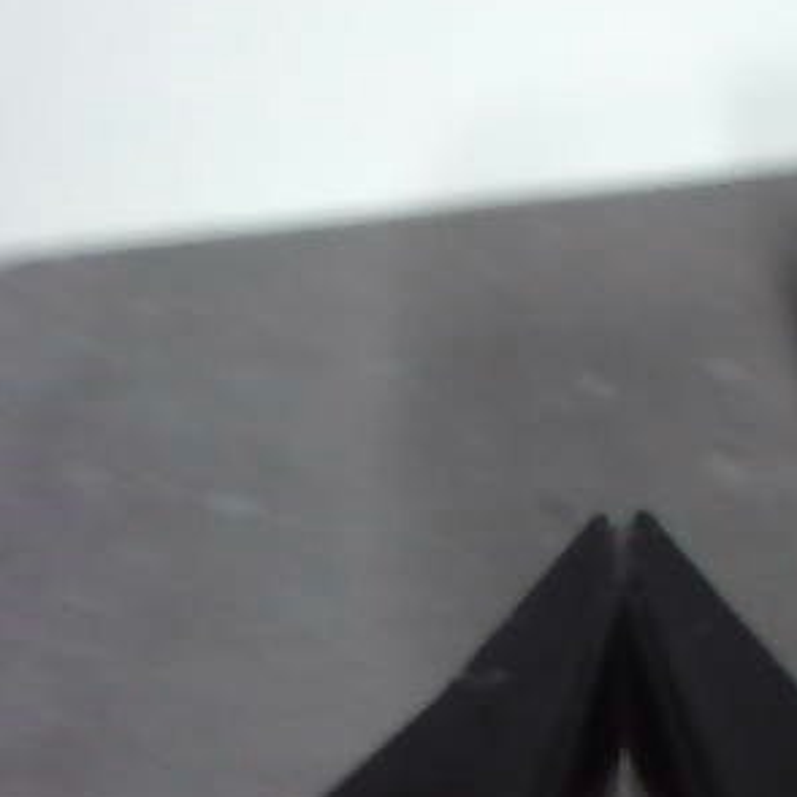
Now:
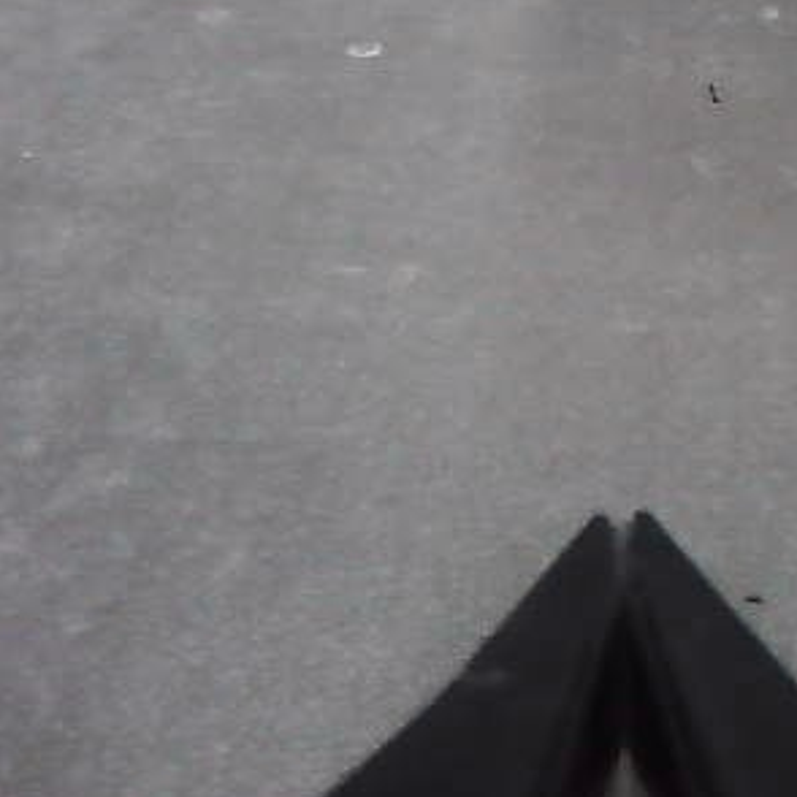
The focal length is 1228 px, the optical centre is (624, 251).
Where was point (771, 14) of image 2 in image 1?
[600, 390]
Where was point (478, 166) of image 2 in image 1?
[359, 648]
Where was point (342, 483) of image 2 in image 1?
out of view
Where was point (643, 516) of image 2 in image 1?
on the gripper
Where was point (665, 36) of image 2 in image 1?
[510, 436]
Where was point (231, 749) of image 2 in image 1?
out of view
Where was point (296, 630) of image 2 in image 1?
out of view
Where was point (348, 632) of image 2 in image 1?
out of view
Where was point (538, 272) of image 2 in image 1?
hidden
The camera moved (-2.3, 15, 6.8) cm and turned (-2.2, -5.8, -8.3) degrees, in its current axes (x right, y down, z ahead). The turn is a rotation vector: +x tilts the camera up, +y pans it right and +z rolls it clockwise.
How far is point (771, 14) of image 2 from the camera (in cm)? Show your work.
In image 1: (600, 390)
Lens distortion: small
Without the rotation = (600, 390) rotated by (2.2, 5.8, 8.3) degrees = (708, 347)
Parallax in y = 347 − 14 = 333 px
Pixels from centre = 347 − 251 = 96 px
Depth = (focal length × move down − pixels from centre × move ahead) ÷ parallax = (1228 × 15 − 96 × 6.8) ÷ 333 = (18420 − 652.8) ÷ 333 = 17767.2 ÷ 333 = 53.4 cm
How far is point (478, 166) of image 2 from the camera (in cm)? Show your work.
In image 1: (359, 648)
Lens distortion: small
Without the rotation = (359, 648) rotated by (2.2, 5.8, 8.3) degrees = (439, 558)
Parallax in y = 558 − 166 = 392 px
Pixels from centre = 558 − 251 = 307 px
Depth = (focal length × move down − pixels from centre × move ahead) ÷ parallax = (1228 × 15 − 307 × 6.8) ÷ 392 = (18420 − 2087.6) ÷ 392 = 16332.4 ÷ 392 = 41.7 cm
